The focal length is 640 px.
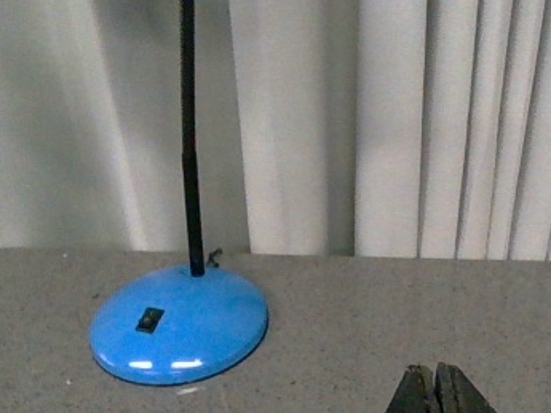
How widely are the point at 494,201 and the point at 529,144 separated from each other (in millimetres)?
63

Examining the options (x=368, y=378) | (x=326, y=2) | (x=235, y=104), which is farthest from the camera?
(x=235, y=104)

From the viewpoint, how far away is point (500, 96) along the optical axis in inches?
20.00

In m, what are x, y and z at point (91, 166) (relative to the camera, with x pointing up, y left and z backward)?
(0.040, 0.184, -0.681)

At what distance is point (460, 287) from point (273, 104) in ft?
0.76

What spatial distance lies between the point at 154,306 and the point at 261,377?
0.10m

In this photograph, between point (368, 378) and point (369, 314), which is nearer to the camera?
point (368, 378)

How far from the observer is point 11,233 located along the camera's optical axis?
672 millimetres

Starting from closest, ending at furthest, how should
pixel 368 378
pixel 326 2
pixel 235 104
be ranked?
pixel 368 378, pixel 326 2, pixel 235 104

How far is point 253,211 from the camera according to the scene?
615mm

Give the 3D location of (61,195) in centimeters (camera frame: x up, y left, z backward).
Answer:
(1.0, 21.6, -68.6)

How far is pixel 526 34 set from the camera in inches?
18.83

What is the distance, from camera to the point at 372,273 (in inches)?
23.09

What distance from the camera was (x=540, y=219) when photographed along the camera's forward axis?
0.56 m

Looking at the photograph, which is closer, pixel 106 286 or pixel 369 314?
pixel 369 314

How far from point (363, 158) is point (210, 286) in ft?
0.57

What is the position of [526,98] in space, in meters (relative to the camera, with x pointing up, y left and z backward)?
(0.090, -0.205, -0.504)

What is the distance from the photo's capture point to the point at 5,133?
2.060 ft

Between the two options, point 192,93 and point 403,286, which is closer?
point 192,93

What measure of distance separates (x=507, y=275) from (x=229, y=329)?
262 millimetres

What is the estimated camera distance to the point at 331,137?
58.3 centimetres

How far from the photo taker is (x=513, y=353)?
472mm

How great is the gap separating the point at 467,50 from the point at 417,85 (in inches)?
1.86
